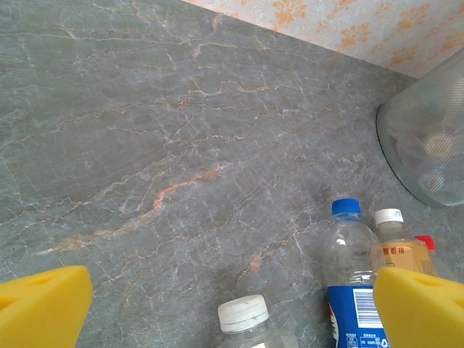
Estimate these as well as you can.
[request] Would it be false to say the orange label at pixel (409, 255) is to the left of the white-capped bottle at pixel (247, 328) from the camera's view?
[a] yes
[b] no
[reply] a
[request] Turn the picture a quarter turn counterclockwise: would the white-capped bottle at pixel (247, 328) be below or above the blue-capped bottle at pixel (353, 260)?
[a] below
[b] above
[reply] a
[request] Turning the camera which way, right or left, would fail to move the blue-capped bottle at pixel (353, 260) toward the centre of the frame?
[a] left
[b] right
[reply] a
